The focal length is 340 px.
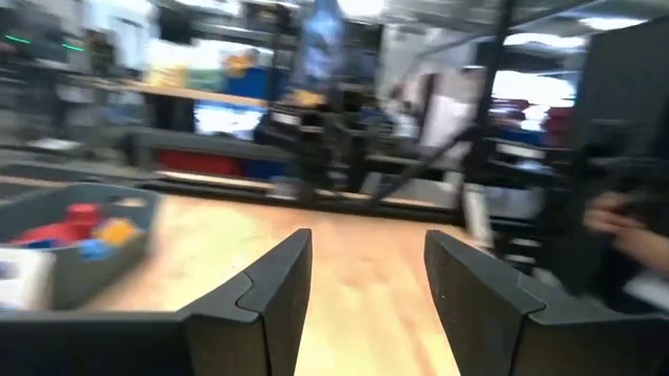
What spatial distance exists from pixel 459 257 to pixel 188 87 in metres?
2.99

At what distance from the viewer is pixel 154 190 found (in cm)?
77.4

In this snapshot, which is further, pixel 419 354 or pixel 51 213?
pixel 51 213

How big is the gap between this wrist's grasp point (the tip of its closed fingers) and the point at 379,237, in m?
0.56

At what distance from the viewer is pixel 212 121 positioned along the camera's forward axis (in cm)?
278.8

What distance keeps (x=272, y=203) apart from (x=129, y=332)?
0.75 meters

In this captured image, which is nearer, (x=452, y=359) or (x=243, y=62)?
(x=452, y=359)

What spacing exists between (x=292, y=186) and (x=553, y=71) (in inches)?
155.38

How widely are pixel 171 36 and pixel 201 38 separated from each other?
0.738ft

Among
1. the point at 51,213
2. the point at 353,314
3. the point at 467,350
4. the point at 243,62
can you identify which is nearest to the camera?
the point at 467,350

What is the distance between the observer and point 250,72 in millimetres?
2703

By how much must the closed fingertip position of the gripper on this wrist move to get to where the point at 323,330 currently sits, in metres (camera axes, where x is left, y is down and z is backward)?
(0.026, 0.137, -0.268)

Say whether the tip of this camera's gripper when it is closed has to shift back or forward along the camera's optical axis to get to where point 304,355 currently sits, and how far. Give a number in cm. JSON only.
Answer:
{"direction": "forward", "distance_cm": 22.8}

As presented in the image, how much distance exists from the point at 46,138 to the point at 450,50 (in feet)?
14.95

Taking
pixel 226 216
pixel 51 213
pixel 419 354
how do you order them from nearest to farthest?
pixel 419 354
pixel 51 213
pixel 226 216

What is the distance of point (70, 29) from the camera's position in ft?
11.95

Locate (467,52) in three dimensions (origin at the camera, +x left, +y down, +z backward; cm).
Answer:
(-144.3, -153.5, -372.6)

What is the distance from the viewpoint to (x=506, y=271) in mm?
75

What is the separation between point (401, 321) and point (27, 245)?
1.386 ft

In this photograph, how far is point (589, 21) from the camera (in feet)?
11.22

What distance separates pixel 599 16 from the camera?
3365mm

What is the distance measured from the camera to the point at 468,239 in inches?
28.78

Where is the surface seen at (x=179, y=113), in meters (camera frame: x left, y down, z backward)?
(1.272, -0.627, -2.709)

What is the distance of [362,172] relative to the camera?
1310mm

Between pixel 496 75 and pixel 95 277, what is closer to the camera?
pixel 95 277

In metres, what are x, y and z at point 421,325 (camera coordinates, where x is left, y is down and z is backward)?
(-0.105, 0.166, -0.418)

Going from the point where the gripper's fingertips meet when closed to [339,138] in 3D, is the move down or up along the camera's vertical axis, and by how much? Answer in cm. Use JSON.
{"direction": "up", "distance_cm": 10.9}
